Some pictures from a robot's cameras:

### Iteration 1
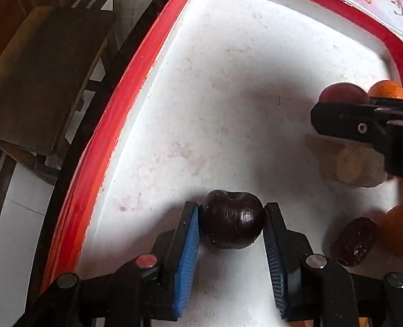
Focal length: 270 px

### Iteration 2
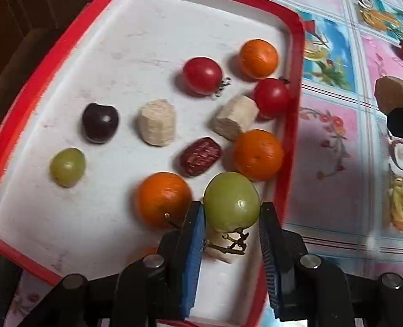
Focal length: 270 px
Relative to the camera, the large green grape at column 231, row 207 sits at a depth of 11.5 centimetres.
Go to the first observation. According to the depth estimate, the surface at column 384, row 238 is 13.3 centimetres from the camera.
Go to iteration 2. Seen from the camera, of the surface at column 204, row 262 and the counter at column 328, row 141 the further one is the counter at column 328, row 141.
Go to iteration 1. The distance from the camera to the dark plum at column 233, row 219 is 11.1 centimetres.
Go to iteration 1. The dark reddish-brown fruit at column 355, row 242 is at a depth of 12.7 centimetres.
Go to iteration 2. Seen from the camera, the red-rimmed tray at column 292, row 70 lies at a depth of 23.2 centimetres.
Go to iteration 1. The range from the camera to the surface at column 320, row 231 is 14.1 centimetres.
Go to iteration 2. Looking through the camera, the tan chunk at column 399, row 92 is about 14.0 centimetres away.
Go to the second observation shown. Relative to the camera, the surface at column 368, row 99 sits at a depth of 24.1 centimetres.
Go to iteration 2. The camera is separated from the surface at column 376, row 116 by 23.3 centimetres.
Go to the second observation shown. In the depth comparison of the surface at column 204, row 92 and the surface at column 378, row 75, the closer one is the surface at column 204, row 92.
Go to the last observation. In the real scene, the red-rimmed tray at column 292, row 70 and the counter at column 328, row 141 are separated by 7.4 centimetres, point to point.
